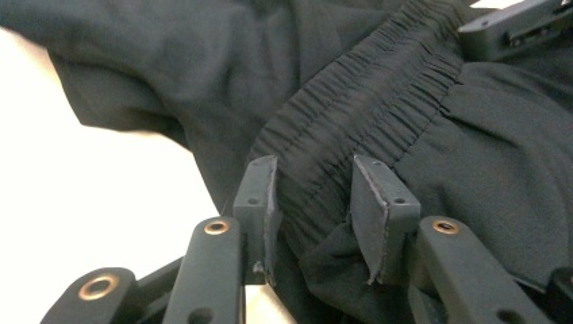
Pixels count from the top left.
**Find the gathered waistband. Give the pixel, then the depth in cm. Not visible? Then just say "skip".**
(379, 101), 12.3 cm

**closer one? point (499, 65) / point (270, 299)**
point (270, 299)

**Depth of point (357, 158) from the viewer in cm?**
9.3 cm

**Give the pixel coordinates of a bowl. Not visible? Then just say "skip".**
skip

